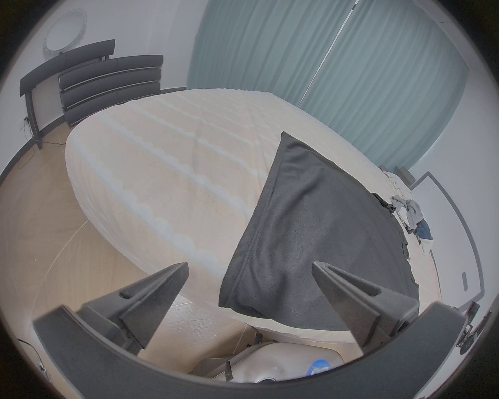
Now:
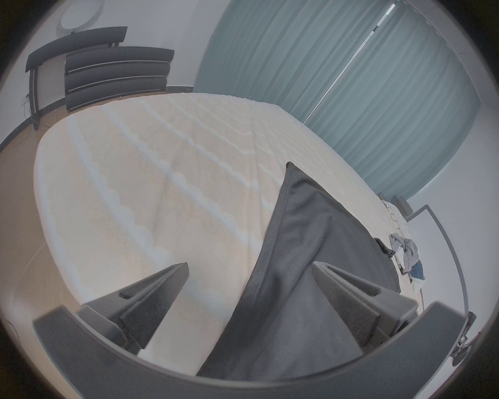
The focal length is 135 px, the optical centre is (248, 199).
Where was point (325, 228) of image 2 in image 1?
[318, 174]
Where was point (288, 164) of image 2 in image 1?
[282, 133]
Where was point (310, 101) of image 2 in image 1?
[300, 84]
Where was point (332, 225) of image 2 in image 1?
[325, 174]
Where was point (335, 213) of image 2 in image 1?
[328, 168]
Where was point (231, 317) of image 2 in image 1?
[251, 215]
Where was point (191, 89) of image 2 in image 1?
[185, 89]
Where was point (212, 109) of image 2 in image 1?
[213, 99]
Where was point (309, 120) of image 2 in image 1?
[302, 103]
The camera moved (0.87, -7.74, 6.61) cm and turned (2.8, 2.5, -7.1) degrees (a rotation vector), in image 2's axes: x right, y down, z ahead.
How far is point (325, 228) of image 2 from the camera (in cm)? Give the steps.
In image 1: (318, 174)
Lens distortion: too large to triangulate
Estimated depth ~ 23.1 cm
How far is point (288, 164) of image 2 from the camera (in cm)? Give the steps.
In image 1: (282, 133)
Lens distortion: too large to triangulate
Estimated depth ~ 31.9 cm
